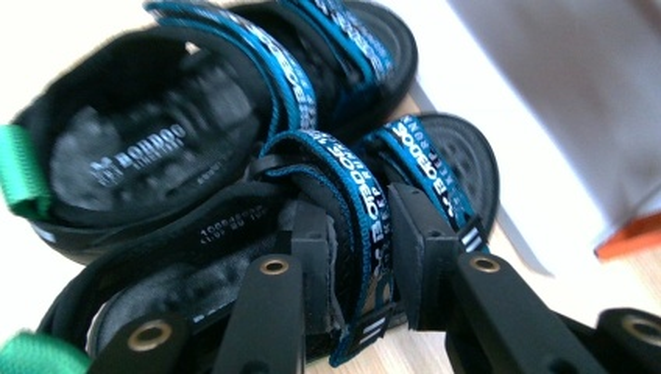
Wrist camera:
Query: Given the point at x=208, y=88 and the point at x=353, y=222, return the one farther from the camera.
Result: point at x=208, y=88
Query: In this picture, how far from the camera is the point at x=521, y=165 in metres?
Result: 0.197
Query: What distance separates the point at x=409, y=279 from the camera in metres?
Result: 0.078
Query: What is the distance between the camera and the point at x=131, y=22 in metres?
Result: 0.187
